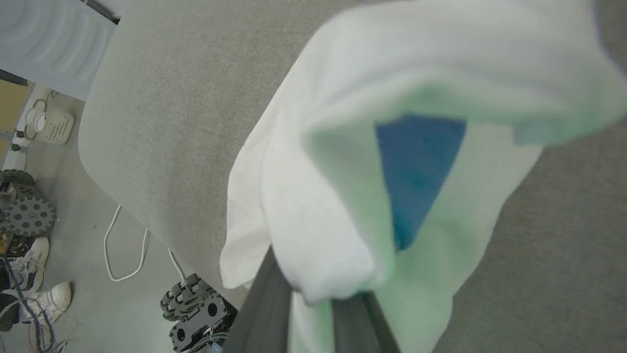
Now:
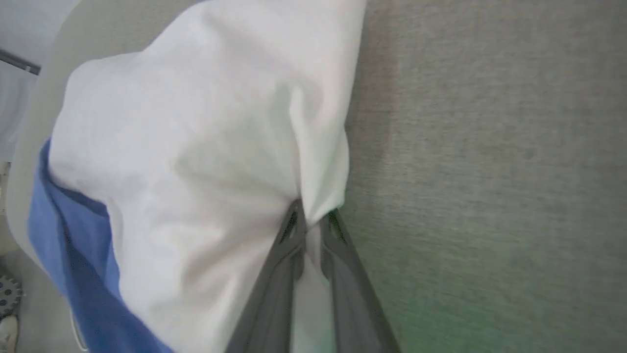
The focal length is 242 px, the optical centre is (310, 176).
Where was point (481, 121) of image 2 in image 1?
out of view
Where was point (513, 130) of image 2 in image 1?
out of view
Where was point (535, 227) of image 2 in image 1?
out of view
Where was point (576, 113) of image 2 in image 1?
out of view
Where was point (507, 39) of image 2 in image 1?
out of view
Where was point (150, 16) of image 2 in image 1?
out of view
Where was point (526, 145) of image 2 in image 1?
out of view
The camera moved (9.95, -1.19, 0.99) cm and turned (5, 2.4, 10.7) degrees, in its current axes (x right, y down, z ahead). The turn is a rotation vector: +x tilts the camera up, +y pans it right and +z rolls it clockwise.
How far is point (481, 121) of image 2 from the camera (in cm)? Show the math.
In image 1: out of view, so can't triangulate
Depth ≈ 9.7 cm
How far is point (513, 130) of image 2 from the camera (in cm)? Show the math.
In image 1: out of view, so can't triangulate
Depth ≈ 9.1 cm
